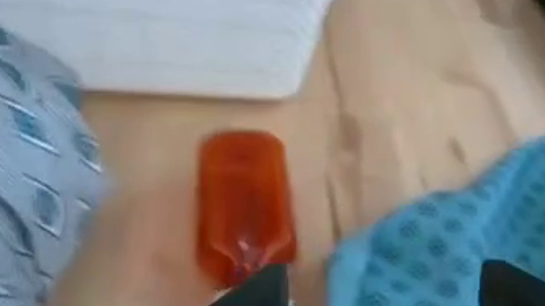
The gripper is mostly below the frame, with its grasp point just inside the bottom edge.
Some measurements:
end effector lateral offset to the bottle = 5 cm to the left
the bottle z distance from camera = 23 cm
